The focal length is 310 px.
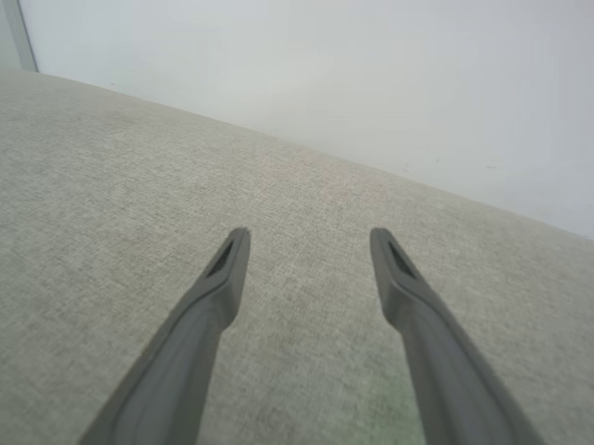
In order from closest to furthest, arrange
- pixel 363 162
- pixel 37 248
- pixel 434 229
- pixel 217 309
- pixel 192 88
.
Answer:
pixel 217 309
pixel 37 248
pixel 434 229
pixel 363 162
pixel 192 88

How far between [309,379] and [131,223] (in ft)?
0.39

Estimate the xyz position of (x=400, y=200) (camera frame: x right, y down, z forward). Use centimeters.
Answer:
(8.0, -1.7, 23.1)

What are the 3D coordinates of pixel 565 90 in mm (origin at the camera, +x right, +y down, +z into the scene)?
(326, -161, 344)

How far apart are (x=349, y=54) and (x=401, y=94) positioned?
96 millimetres

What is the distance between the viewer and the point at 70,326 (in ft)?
0.36

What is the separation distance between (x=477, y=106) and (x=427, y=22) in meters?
0.13

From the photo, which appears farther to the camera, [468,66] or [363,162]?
[363,162]

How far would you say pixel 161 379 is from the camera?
2.49 inches

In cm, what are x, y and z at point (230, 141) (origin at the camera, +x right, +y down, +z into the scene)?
(-6.3, -7.7, 28.7)

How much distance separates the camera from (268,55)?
491 mm

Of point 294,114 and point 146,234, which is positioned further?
point 294,114

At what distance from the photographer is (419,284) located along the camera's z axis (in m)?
0.08

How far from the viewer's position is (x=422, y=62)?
399mm

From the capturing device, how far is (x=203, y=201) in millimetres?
187

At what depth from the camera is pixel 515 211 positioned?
0.43 m

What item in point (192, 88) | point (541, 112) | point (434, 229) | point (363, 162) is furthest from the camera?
point (192, 88)

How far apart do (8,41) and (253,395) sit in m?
1.02

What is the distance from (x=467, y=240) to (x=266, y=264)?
0.442 feet

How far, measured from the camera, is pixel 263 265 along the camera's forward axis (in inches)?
5.79

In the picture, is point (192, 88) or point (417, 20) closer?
point (417, 20)

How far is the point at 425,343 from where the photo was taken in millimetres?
66

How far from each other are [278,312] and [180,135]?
0.709ft
